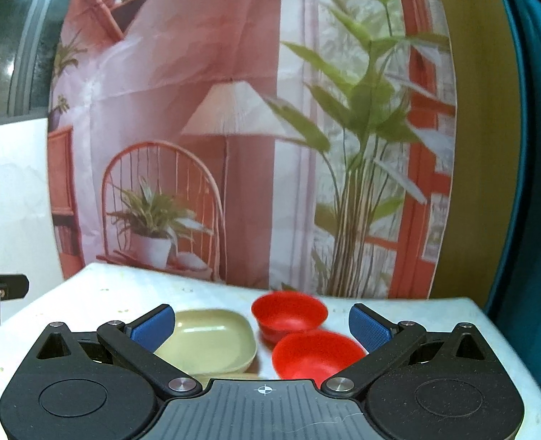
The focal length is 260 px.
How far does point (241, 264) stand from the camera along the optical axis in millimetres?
648

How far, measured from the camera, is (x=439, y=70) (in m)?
0.43

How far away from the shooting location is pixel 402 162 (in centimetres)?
50.6

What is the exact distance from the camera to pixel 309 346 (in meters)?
0.33

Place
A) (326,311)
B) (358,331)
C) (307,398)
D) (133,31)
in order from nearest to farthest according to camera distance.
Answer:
1. (307,398)
2. (358,331)
3. (326,311)
4. (133,31)

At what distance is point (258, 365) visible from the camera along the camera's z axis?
334 millimetres

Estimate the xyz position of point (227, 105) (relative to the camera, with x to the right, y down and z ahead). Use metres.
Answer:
(-0.093, -0.256, 0.559)

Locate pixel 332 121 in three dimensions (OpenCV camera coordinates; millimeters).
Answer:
(129, -205, 522)

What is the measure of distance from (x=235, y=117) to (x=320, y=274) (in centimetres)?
40.1

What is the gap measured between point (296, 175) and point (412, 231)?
0.925ft

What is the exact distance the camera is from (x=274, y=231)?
608 millimetres

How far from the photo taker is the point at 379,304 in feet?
1.69

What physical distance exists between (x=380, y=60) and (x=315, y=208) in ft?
1.18

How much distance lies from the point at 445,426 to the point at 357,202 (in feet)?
1.76

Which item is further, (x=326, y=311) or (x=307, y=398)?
(x=326, y=311)

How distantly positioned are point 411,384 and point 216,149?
0.60 meters

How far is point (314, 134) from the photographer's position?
537mm

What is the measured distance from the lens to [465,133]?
46.1 cm

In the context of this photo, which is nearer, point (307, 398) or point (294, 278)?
point (307, 398)

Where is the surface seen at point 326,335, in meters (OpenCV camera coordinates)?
(0.076, 0.153, 0.333)

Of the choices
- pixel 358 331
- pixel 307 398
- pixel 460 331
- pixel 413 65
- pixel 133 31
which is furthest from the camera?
pixel 133 31

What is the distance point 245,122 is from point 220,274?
14.78 inches
